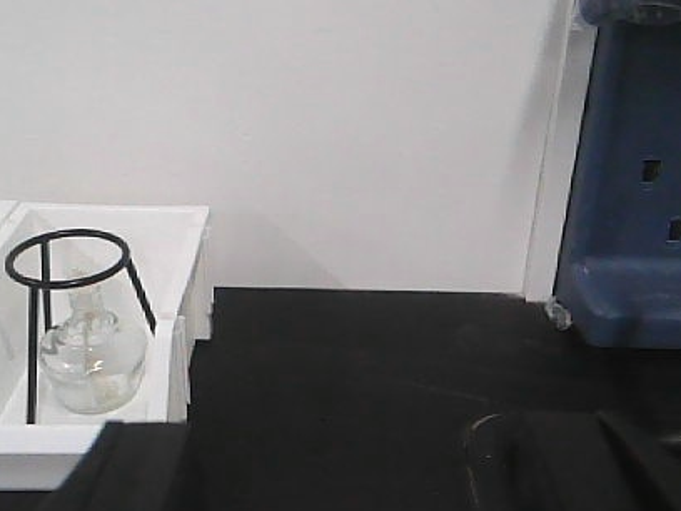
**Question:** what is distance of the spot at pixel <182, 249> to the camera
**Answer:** Around 619 mm.

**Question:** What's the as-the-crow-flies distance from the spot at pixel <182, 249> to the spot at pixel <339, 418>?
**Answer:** The distance is about 174 mm.

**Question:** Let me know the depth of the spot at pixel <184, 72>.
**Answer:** The depth is 697 mm.

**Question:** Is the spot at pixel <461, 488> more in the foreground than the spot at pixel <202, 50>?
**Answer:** Yes.

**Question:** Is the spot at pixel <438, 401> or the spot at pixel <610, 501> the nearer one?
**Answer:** The spot at pixel <610, 501> is closer.

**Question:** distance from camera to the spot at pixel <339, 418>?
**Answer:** Approximately 624 mm.

